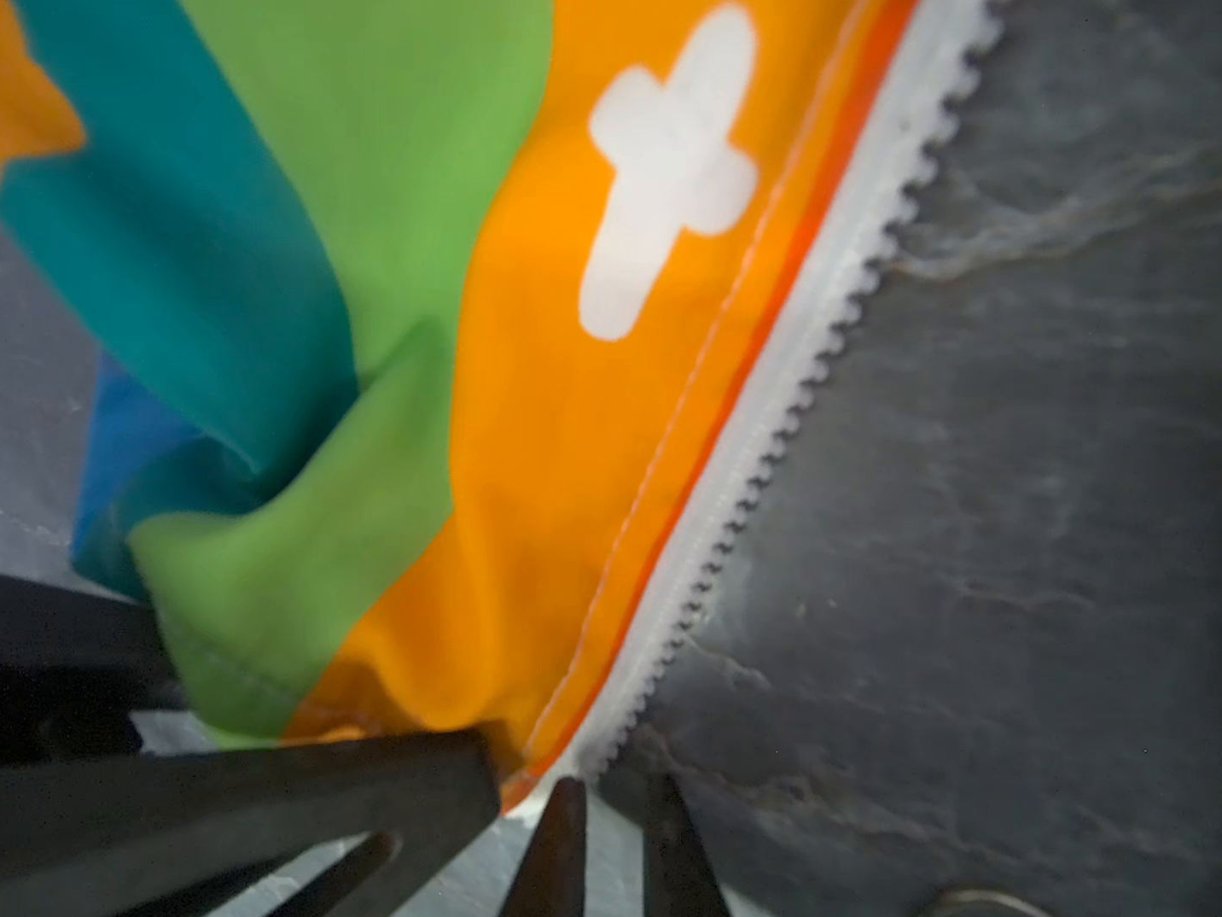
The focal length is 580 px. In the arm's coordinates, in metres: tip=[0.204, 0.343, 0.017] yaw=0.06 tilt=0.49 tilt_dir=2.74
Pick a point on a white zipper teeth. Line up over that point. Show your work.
White zipper teeth: pixel (954, 32)
Where the gripper would land: (620, 784)
Error right in the picture ≈ 0.037 m
Error up in the picture ≈ 0.098 m
Picture right, in the arm's axes = (cos(yaw), sin(yaw)) = (cos(0.06), sin(0.06)) = (0.998, 0.060)
Picture up, in the arm's axes = (-sin(yaw), cos(yaw)) = (-0.060, 0.998)
Move = error right × picture right + error up × picture up = 0.037 × (0.998, 0.060) + 0.098 × (-0.060, 0.998) = (0.031, 0.100) m
Goal = tip + move = (0.204, 0.343) + (0.031, 0.100) = (0.235, 0.443) m
Length of the move = √(0.031² + 0.100²) = 0.105 m
Lined up already (within 0.02 m)? 0.105 ≥ 0.02, so no
